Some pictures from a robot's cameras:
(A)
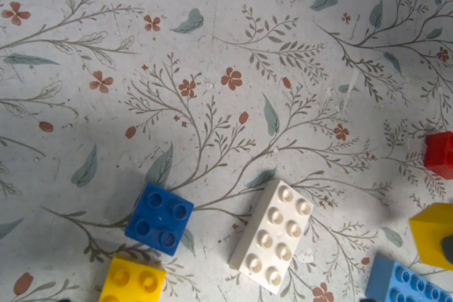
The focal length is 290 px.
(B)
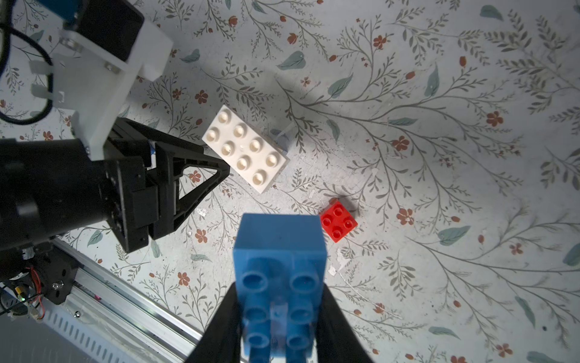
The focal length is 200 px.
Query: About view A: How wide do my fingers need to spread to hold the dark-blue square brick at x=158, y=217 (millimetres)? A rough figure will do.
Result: 32 millimeters
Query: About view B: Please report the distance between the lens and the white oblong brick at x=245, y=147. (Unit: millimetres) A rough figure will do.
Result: 153 millimeters
